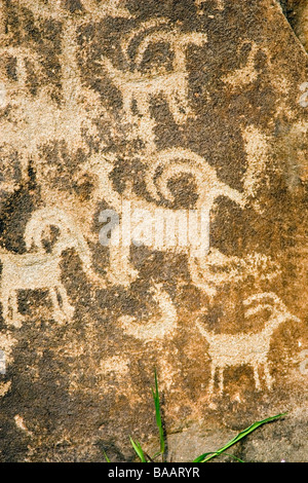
* **camera range to the small animal carving seen at x=246, y=342:** 1.046 meters
* **lens-to-green grass blade seen at x=237, y=439 distance:** 1.029 meters
* **the spot at x=44, y=146 z-depth:** 1.057 meters
* **range to the spot at x=167, y=29:** 1.047 meters
* **the spot at x=182, y=267 camera distance:** 1.050 meters
* **the spot at x=16, y=194 depth estimate:** 1.057 meters
